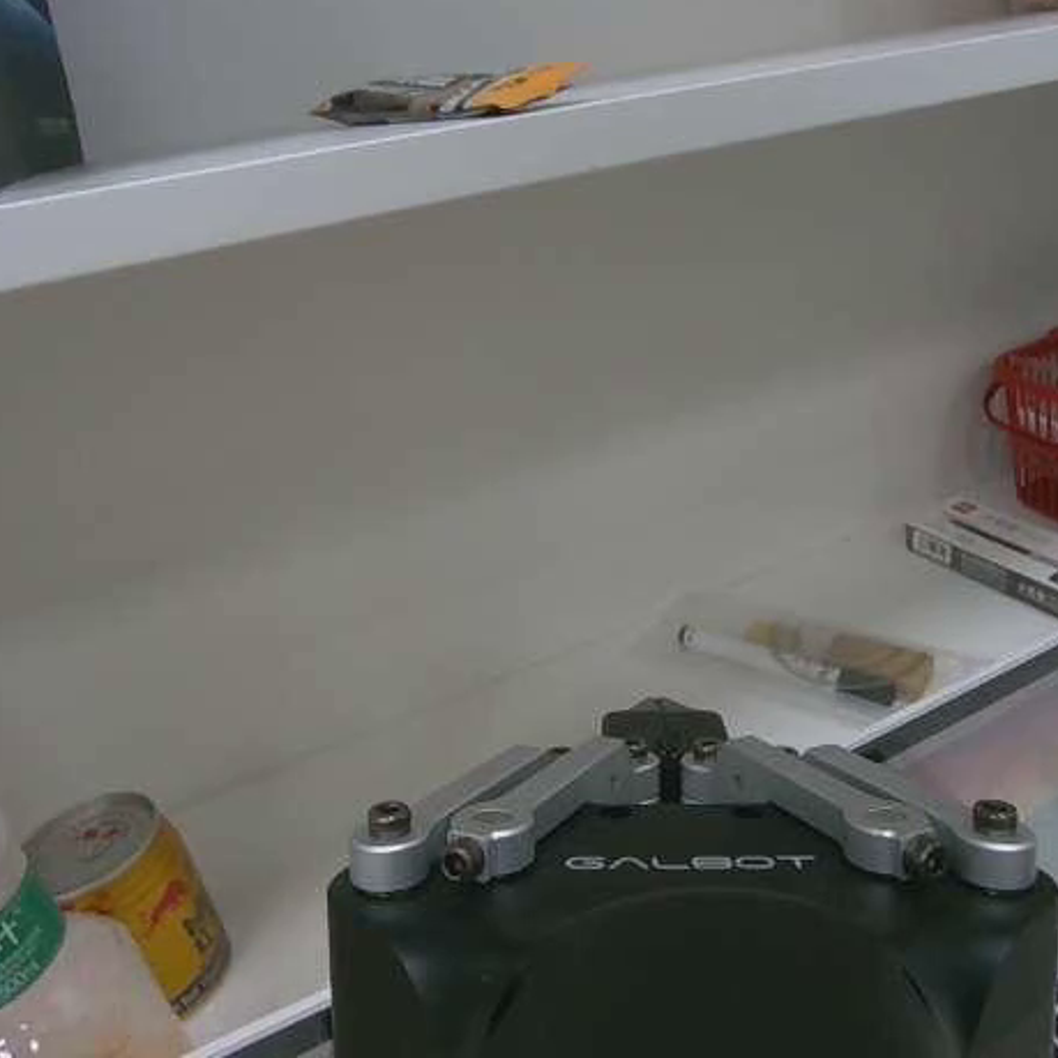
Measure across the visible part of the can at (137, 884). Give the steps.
Actual size ≈ 10.2 cm
Opposite edges: (64, 811), (222, 969)
Size in pixels = √((222 - 64)² + (969 - 811)²) = 223 px
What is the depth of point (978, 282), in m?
0.670
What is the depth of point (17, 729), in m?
0.471
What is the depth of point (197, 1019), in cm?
40.4
